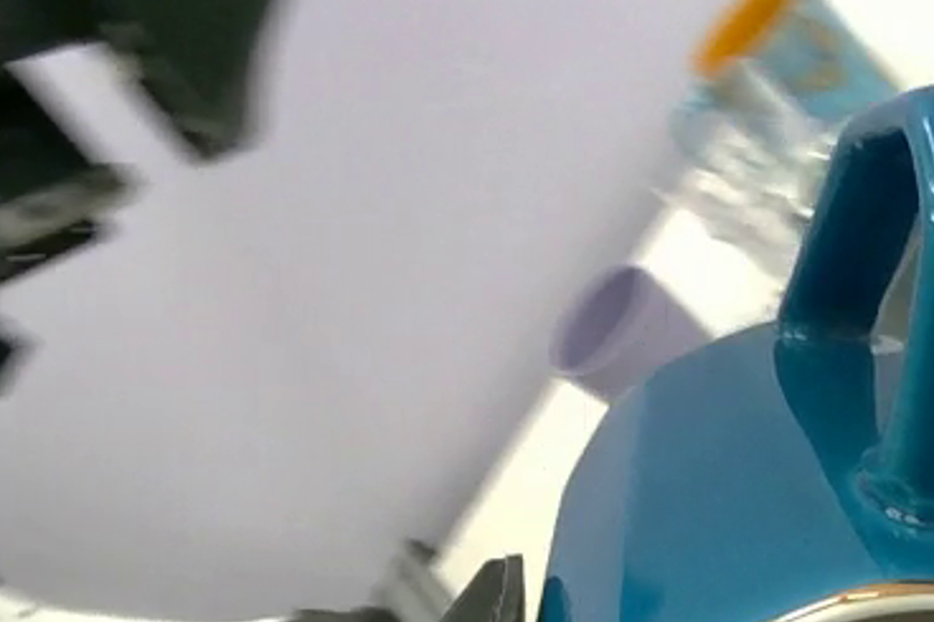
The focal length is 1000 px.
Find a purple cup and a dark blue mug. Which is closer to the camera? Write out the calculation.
Purple cup: pixel (625, 326), depth: about 59.7 cm
Dark blue mug: pixel (828, 516), depth: about 8.8 cm
Comparison: 8.8 < 59.7
Closer to the camera: dark blue mug
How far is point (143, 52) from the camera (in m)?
0.258
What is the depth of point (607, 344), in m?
0.601
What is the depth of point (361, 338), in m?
0.791
